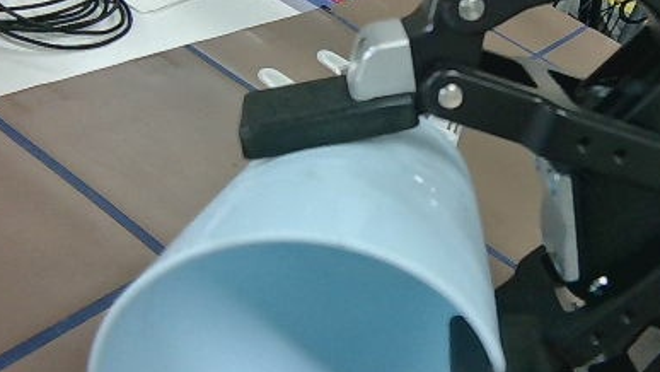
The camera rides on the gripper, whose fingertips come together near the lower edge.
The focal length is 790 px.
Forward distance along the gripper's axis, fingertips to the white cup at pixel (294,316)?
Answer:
2.6 centimetres
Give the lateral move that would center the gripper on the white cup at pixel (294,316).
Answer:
left: 4.8 centimetres
